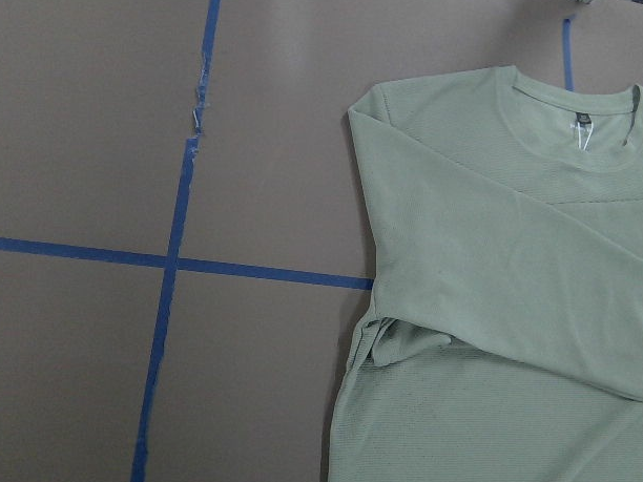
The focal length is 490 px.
### Is point x=152, y=41 nearer to the camera than point x=581, y=16, or the other way round? Reply in plain English.
Looking at point x=581, y=16 and point x=152, y=41, what sits nearer the lens is point x=152, y=41.

### Is point x=560, y=33 nearer to the camera than point x=394, y=385, or the other way round? Reply in plain English.
Looking at point x=394, y=385 and point x=560, y=33, what sits nearer the lens is point x=394, y=385.

### Range to point x=546, y=380? Reply in plain English.
The z-distance from the camera to point x=546, y=380 is 448 millimetres.

### At what distance from the camera does point x=399, y=360 appear? Reply in plain English.
The estimated depth of point x=399, y=360 from the camera is 419 millimetres.

### Tell me the distance between point x=394, y=385 and point x=399, y=360. Reply in plain English.
Straight-line distance, point x=394, y=385 to point x=399, y=360: 21 millimetres.

